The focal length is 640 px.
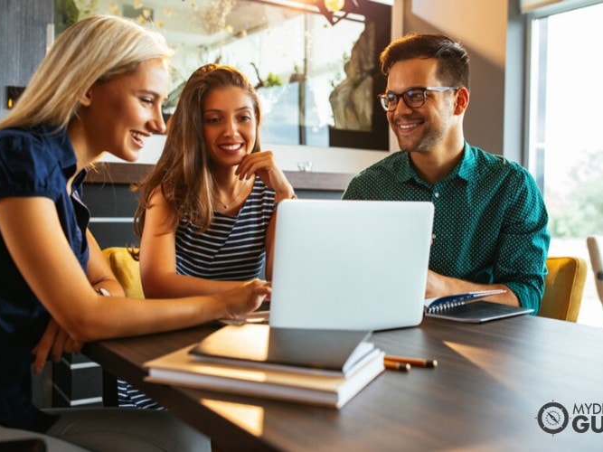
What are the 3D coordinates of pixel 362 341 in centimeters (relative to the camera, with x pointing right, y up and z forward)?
(8, -16, 87)

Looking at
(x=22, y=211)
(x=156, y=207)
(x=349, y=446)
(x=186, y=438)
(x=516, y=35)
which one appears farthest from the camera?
(x=516, y=35)

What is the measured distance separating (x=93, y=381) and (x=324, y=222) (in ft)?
6.67

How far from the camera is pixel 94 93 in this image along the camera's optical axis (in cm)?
126

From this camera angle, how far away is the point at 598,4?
4239 mm

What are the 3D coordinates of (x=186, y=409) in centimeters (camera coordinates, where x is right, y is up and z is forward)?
(-14, -22, 79)

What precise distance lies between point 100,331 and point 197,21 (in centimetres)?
371

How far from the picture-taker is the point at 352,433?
66 centimetres

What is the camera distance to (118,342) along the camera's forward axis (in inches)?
42.2

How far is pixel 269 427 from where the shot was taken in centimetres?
68

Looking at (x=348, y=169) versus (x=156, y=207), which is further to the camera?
(x=348, y=169)

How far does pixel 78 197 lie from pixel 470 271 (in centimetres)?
112

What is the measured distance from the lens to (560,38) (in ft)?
14.8

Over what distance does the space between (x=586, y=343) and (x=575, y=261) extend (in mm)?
699

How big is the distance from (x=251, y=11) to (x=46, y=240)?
390 cm

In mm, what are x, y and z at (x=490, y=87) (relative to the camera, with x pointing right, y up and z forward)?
(1365, 1003, 4609)

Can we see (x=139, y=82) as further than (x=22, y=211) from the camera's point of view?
Yes

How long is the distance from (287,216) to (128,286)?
958mm

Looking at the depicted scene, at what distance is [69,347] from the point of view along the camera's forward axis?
1.10 meters

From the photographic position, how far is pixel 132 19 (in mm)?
4149

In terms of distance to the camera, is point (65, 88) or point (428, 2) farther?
point (428, 2)

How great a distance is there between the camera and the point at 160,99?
1.35 meters

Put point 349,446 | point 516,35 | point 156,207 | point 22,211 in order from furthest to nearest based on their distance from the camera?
point 516,35 > point 156,207 > point 22,211 > point 349,446
